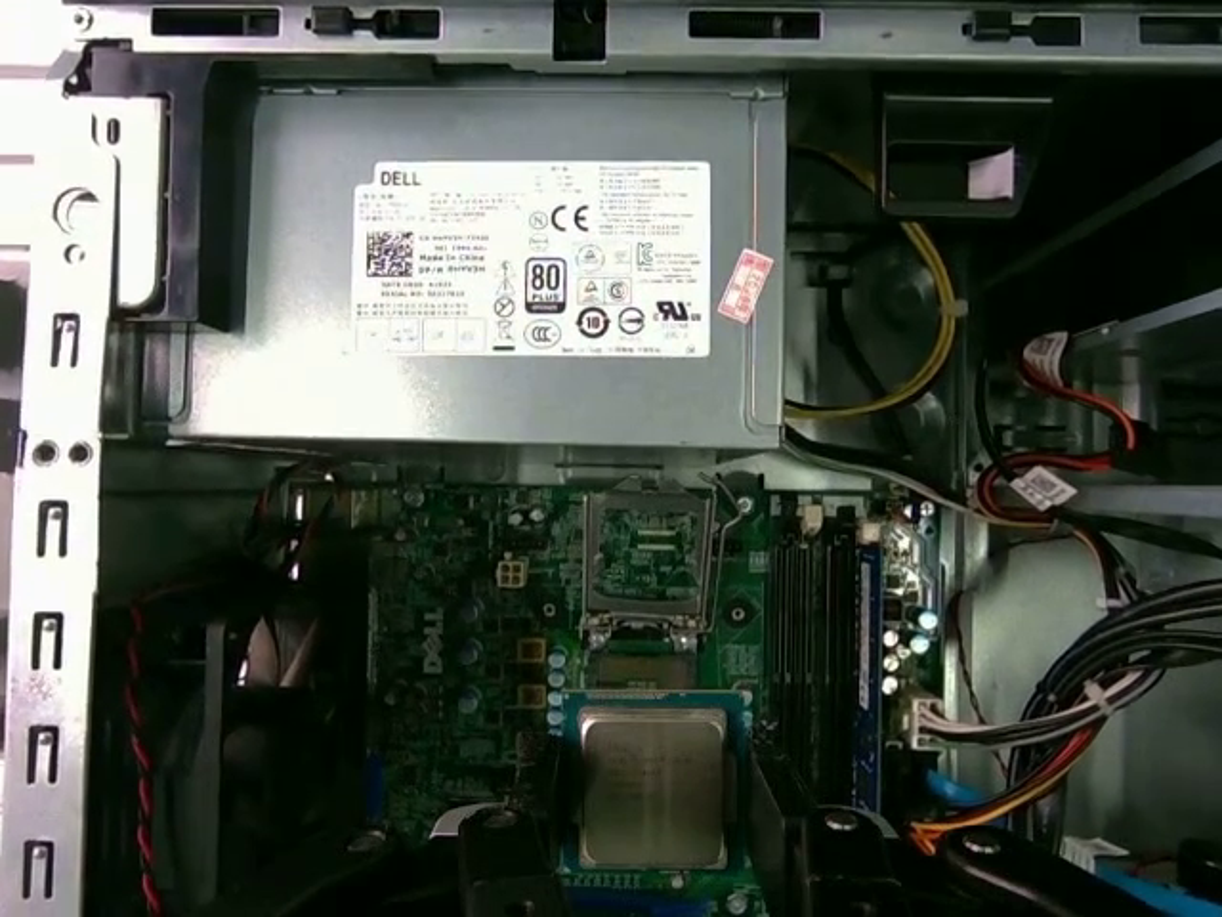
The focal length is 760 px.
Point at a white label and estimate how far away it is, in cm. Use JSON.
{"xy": [482, 258], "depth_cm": 16.3}
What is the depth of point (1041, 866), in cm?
9.7
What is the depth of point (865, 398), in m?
0.312
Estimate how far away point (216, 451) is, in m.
0.206
